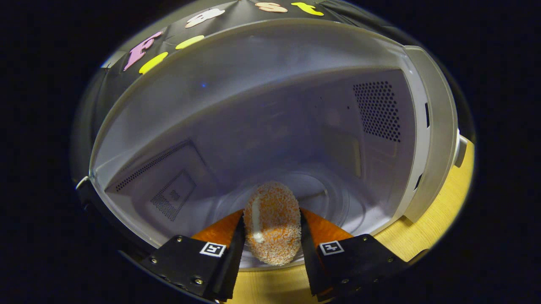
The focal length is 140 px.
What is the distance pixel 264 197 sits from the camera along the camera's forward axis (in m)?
0.122

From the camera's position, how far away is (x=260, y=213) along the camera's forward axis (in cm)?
11.0

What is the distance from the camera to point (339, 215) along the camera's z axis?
0.470 feet

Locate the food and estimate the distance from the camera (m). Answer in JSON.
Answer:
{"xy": [272, 228], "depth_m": 0.098}

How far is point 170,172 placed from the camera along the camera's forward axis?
193 millimetres

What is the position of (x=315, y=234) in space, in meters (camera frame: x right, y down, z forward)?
(0.033, 0.067, 0.081)

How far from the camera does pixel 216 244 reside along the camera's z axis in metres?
0.064

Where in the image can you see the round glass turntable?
(338,202)

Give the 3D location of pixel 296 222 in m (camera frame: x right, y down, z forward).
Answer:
(0.022, 0.066, 0.102)

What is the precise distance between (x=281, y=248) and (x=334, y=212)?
10.0cm

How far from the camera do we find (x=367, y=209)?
0.126m

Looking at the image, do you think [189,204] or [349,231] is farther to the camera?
[189,204]

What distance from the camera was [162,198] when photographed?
15.0 centimetres

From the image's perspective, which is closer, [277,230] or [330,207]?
[277,230]

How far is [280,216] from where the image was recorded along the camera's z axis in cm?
10.5

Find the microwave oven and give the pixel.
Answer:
(296, 105)

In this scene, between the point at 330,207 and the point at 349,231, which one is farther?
the point at 330,207

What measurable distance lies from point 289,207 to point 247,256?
0.099m

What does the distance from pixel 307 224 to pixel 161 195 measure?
21.1 cm
